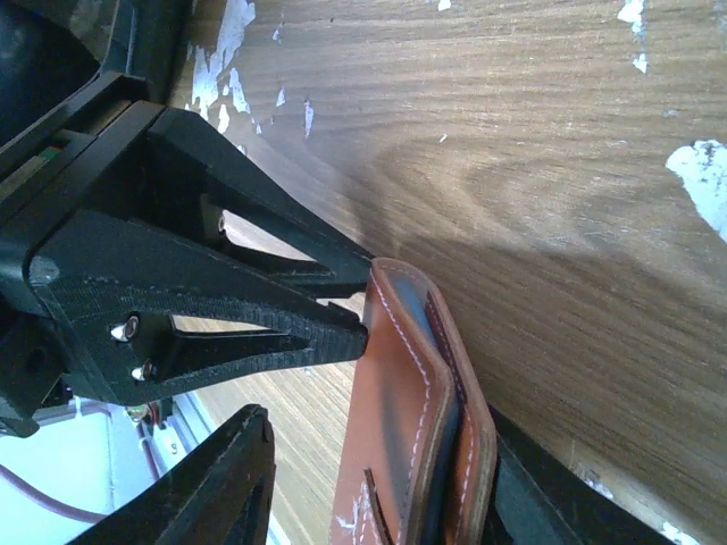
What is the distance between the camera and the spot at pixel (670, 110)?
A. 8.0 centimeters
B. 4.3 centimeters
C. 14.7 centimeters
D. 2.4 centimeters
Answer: A
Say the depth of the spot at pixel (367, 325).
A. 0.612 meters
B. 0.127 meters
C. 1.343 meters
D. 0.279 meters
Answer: B
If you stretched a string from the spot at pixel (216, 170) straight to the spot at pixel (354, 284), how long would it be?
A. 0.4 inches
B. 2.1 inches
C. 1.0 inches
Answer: B
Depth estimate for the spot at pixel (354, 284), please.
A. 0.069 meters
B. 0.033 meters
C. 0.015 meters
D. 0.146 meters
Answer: D
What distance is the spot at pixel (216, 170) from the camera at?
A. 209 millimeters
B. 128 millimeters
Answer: B
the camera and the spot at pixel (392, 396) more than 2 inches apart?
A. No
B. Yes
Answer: B
